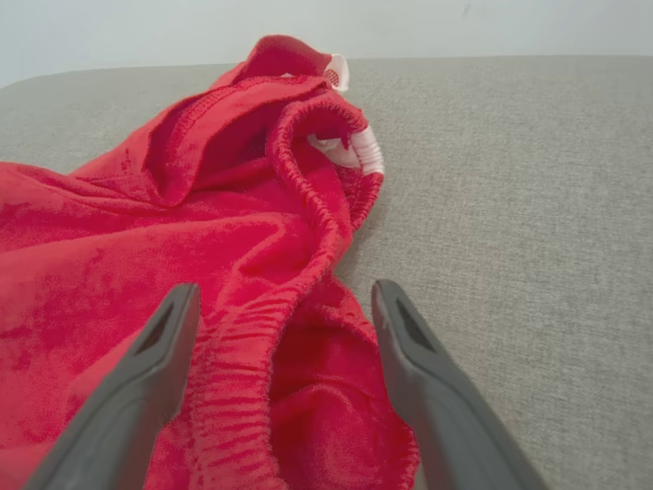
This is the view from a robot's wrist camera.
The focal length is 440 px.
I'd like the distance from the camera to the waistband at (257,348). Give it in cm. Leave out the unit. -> 10.8
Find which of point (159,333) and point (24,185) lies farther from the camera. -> point (24,185)
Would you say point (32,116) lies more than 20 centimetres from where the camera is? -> Yes.
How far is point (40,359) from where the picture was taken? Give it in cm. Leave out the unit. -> 15.1
